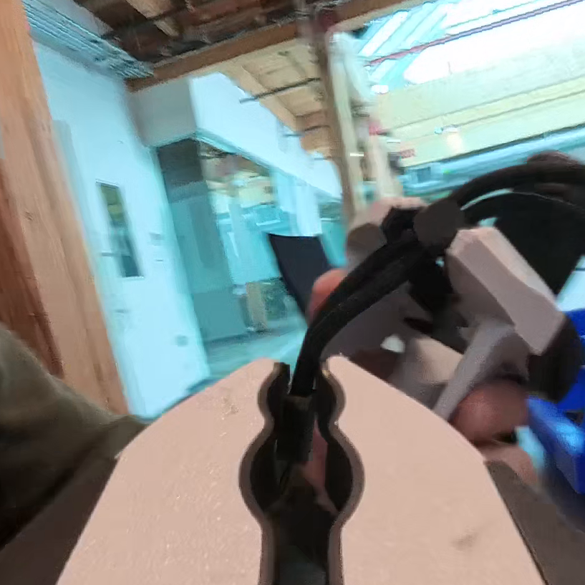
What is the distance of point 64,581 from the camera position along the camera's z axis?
0.069 meters

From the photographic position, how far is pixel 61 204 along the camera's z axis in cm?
95.4

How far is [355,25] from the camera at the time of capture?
5430mm

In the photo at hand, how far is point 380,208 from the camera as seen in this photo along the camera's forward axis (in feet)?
0.477
